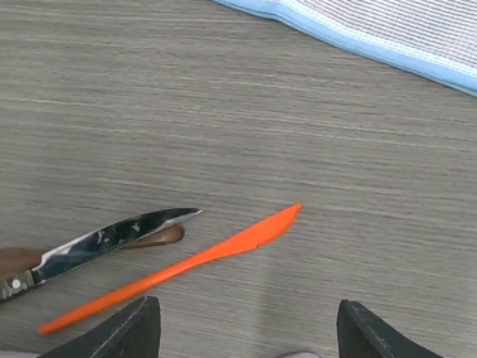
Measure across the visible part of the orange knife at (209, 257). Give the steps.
Physical size ≈ 17.7 cm
Edges: (51, 333), (296, 216)
Size in the image = √((296 − 51)² + (333 − 216)²) = 272 px
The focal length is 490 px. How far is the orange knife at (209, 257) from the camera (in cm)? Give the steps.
Distance = focal length × physical size ÷ size in the image = 490 × 17.7 ÷ 272 = 31.9 cm
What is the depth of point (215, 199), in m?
0.317
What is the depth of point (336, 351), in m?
0.291
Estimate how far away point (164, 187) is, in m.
0.324
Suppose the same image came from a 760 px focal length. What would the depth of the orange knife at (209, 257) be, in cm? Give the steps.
Distance = focal length × physical size ÷ size in the image = 760 × 17.7 ÷ 272 = 49.5 cm
